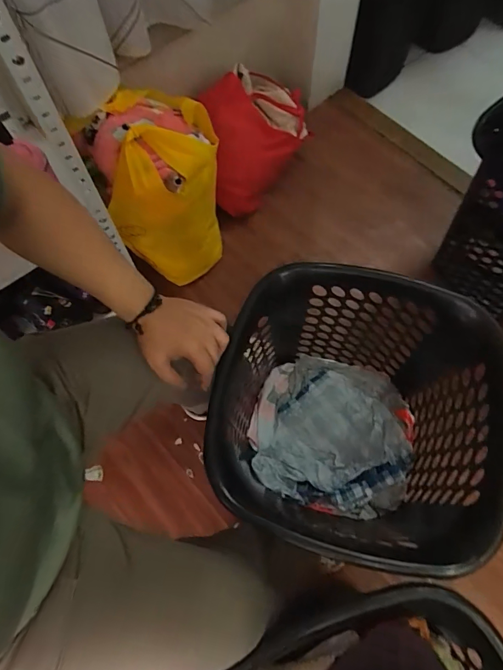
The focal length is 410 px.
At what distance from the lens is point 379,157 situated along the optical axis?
1.29 metres

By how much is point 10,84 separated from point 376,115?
104.6 cm

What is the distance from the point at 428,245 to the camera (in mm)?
1124

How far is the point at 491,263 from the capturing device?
35.18 inches

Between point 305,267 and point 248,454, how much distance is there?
37.8 cm

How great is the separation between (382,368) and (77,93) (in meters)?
0.83

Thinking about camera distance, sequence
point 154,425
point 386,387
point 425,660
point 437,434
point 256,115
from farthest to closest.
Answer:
point 256,115 > point 154,425 > point 386,387 > point 437,434 > point 425,660

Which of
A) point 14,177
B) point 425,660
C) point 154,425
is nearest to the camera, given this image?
point 14,177

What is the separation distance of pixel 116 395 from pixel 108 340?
0.254ft

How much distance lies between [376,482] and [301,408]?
19.8cm

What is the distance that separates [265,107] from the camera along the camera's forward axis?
1156mm

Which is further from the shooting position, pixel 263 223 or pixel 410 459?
pixel 263 223

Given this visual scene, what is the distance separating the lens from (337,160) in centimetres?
130.0

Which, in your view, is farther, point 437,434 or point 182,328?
point 437,434

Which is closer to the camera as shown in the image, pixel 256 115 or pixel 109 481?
pixel 109 481

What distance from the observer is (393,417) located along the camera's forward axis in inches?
32.63

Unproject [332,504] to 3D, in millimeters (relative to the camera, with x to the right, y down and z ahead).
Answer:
(149, 313, 767)

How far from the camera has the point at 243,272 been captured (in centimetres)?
120.3

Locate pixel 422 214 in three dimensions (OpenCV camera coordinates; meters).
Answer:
(0.501, -0.354, 1.204)

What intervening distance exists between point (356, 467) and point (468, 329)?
34.1cm

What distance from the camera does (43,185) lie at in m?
0.41

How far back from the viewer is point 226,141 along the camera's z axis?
1141 millimetres

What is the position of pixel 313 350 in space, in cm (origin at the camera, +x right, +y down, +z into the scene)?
(13.3, 3.4, 88.2)
